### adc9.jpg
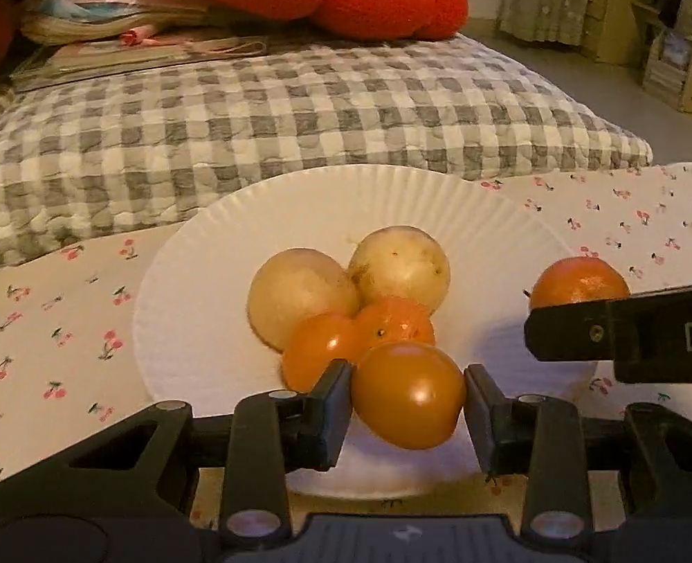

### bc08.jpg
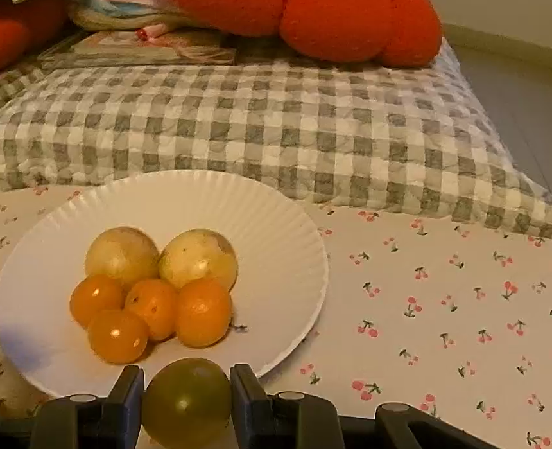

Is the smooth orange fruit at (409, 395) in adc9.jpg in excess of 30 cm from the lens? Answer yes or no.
no
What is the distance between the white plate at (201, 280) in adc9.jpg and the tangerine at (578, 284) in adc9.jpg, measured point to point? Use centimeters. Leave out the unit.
17.4
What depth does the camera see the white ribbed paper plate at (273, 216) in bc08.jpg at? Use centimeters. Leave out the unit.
33.4
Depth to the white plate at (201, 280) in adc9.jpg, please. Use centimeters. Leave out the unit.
25.0
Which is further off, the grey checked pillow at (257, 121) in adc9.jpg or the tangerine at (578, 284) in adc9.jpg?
grey checked pillow
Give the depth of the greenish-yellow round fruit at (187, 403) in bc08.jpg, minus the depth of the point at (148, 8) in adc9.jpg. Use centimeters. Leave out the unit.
-33.6
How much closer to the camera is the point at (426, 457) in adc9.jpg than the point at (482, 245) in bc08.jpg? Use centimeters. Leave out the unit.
19.3
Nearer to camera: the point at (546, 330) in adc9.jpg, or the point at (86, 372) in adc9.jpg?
point at (546, 330) in adc9.jpg
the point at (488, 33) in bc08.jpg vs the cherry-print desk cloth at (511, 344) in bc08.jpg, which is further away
point at (488, 33) in bc08.jpg
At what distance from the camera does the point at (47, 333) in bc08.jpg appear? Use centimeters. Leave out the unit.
26.2
